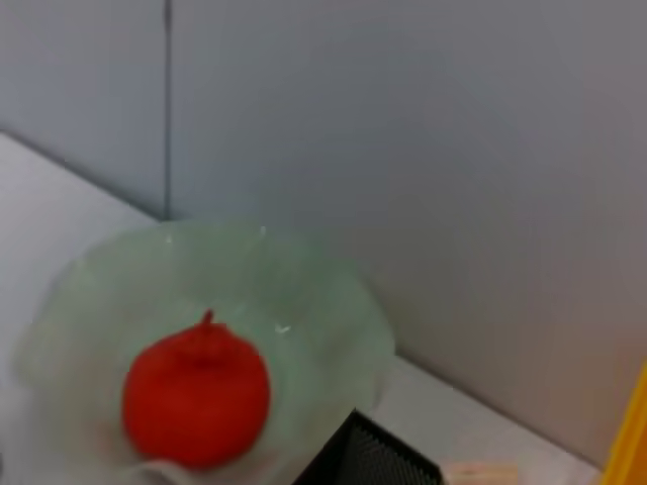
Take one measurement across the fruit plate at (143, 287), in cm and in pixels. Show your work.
Actual size ≈ 21.2 cm
Edge pixels: (21, 343), (390, 363)
Size in the image = √((390 − 21)² + (363 − 343)²) = 370 px
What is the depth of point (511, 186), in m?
0.36
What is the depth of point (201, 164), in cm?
48.8
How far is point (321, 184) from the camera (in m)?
0.43
